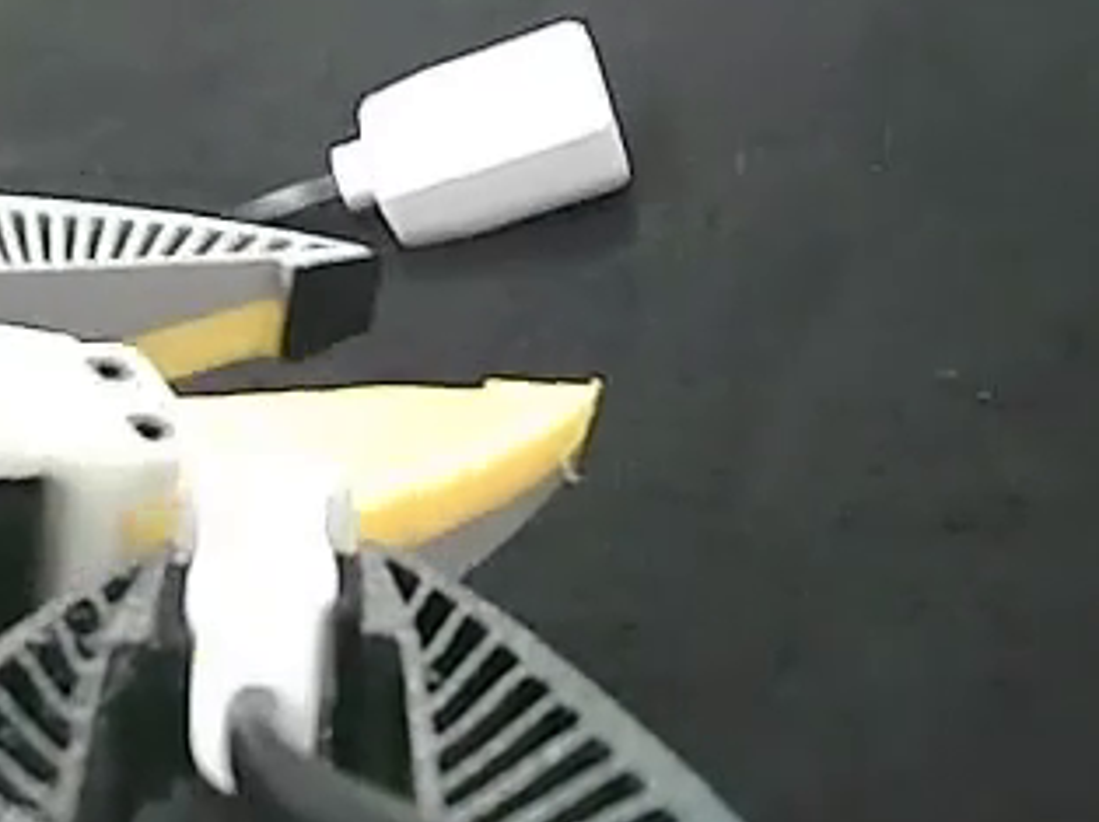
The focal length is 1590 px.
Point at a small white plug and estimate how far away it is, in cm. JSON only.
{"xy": [260, 592], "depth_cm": 11.9}
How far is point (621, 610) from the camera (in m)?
0.245
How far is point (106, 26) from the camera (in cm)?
37.2
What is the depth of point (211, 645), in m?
0.116
